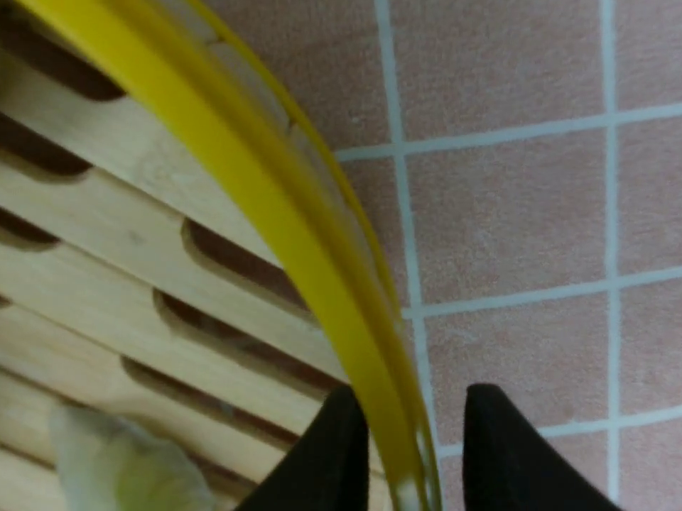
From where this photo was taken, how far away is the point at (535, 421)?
16.4 cm

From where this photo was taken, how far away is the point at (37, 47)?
11.4 cm

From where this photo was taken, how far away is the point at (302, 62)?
13.2 cm

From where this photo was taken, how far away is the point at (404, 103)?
13.6 cm

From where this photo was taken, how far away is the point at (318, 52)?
13.2 cm

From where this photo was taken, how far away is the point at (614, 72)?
13.6 cm

